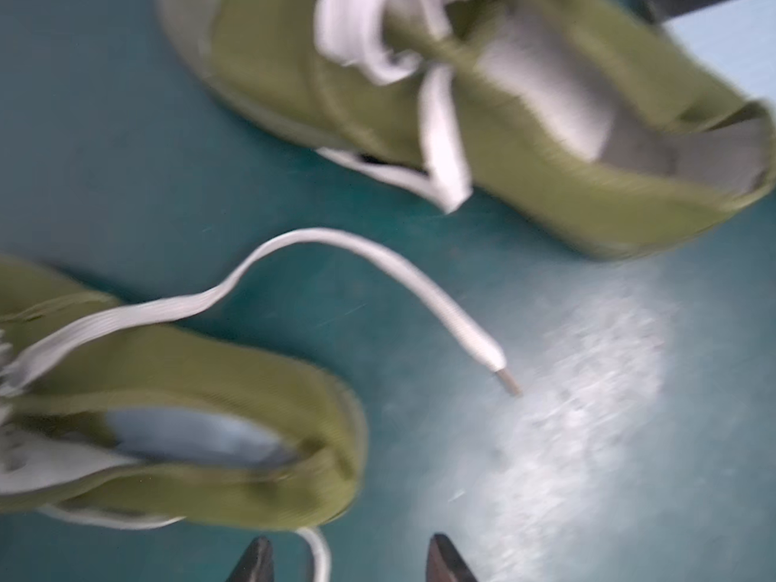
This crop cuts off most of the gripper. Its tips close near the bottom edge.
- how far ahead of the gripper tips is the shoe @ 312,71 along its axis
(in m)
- Approximately 0.120 m.
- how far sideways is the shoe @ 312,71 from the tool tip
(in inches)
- 0.5 in to the left.
